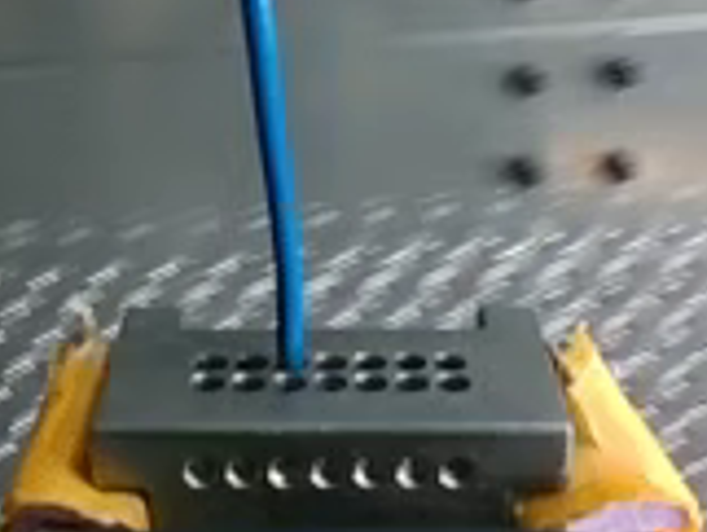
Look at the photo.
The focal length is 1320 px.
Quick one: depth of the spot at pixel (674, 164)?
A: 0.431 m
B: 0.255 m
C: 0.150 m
A
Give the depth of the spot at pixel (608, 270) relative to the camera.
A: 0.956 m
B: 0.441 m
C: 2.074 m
B
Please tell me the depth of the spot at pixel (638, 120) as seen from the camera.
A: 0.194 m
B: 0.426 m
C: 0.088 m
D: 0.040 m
B
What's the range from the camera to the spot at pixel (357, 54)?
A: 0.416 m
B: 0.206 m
A
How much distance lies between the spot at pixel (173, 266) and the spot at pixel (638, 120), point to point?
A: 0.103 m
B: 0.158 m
B
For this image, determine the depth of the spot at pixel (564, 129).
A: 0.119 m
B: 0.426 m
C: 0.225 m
B
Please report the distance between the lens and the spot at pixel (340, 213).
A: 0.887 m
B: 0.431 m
B
